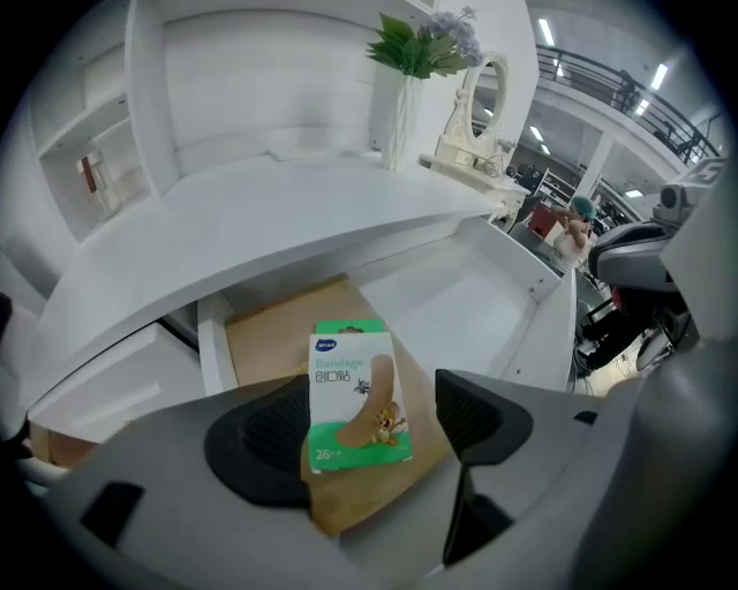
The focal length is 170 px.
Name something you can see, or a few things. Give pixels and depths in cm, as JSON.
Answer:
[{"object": "brown liner", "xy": [277, 339], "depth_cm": 15.8}]

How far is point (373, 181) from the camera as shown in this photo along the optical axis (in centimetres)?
26.5

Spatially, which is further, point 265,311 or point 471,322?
point 471,322

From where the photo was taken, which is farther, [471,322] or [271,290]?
[471,322]

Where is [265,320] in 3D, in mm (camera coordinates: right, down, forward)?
(-111, 30, 167)

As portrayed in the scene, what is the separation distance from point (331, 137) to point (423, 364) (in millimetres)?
762

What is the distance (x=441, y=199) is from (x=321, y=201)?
0.190 metres

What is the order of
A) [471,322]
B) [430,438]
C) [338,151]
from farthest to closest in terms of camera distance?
[338,151] > [471,322] > [430,438]

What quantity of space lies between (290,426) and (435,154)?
126.1 cm

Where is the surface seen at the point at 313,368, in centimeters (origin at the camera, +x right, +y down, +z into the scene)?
(-4.6, 6.1, 12.9)

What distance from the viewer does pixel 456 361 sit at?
0.215m

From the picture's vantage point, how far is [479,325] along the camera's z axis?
259 millimetres

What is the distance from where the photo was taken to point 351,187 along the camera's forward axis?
231mm

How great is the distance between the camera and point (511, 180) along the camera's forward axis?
100.8 centimetres

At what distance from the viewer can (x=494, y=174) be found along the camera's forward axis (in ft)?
2.459

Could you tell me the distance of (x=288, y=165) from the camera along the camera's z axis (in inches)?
12.06

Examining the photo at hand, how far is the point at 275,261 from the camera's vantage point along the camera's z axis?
0.121m

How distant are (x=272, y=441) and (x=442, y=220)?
269mm
